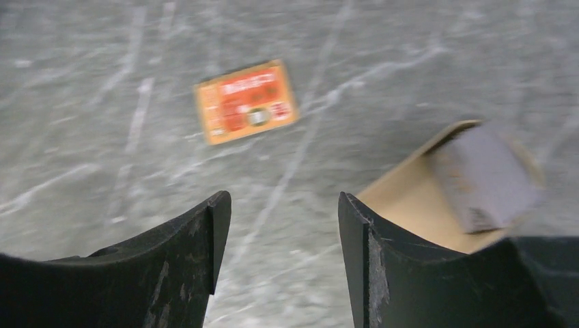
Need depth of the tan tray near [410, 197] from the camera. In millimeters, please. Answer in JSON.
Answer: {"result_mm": 314}
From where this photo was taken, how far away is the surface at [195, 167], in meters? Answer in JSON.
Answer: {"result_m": 0.340}
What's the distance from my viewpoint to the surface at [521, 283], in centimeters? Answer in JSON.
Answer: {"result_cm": 3.3}
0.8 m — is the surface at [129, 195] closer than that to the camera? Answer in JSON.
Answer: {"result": true}
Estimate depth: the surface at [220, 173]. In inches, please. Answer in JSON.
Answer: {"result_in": 13.3}
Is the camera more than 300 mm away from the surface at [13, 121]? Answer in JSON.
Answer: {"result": true}
